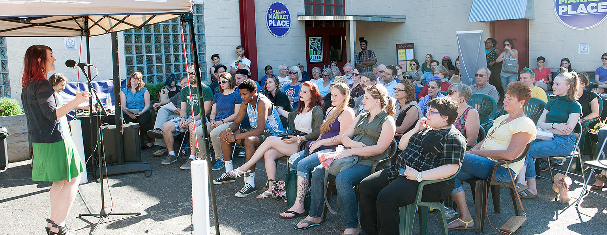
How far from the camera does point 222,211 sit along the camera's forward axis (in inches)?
172

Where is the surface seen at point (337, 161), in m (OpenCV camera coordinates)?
(0.29, 0.37, 3.88)

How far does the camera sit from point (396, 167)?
346cm

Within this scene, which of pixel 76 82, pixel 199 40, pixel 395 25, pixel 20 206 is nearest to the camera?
pixel 20 206

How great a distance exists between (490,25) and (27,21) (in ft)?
35.4

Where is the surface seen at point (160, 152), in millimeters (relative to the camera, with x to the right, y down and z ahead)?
(-2143, 518, 6928)

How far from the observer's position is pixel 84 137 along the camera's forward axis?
6.24m

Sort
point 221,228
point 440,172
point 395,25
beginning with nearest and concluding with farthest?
point 440,172 → point 221,228 → point 395,25

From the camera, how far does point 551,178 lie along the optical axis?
5007 mm

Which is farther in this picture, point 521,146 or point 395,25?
point 395,25

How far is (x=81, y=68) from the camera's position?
399cm

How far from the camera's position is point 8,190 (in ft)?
17.2

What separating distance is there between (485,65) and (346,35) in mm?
4531

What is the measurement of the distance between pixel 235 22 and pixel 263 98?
6.06 m

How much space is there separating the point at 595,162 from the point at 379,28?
34.7ft

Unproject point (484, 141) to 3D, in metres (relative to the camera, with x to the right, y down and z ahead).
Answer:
(1.62, 0.21, 4.16)

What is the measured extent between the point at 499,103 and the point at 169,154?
7.30 metres

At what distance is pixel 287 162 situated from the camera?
475cm

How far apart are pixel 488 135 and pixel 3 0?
3.78m

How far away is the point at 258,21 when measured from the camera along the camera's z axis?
11154 millimetres

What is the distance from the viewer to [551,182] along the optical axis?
15.9ft

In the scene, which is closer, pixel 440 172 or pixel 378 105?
pixel 440 172

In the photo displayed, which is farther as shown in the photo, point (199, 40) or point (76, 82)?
point (199, 40)
